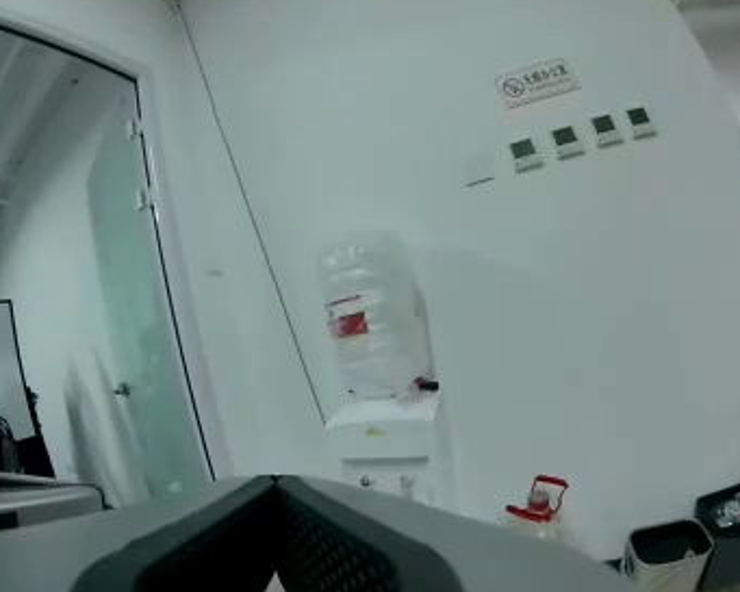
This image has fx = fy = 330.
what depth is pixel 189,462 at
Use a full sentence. The image puts pixel 189,462 at a depth of 40.3 inches.
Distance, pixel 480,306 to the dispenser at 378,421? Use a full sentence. distance from pixel 480,306 to the dispenser at 378,421 is roughly 18.1 inches
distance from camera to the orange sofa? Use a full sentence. This photo doesn't show any orange sofa.
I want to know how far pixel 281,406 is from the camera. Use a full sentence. Pixel 281,406 sits 46.5 inches from the camera.
